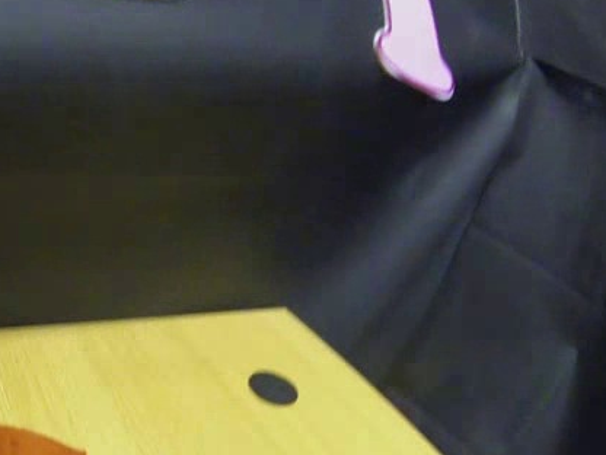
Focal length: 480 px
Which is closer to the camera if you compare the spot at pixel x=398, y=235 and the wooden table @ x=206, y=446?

wooden table @ x=206, y=446

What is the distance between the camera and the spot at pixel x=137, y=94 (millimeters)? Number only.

365

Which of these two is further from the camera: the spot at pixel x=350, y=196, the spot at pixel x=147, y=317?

spot at pixel x=350, y=196

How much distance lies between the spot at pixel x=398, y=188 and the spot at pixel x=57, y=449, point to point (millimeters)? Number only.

552

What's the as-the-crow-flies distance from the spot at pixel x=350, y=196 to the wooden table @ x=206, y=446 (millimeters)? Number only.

372

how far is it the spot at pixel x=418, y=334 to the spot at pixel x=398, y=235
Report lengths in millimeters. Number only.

177

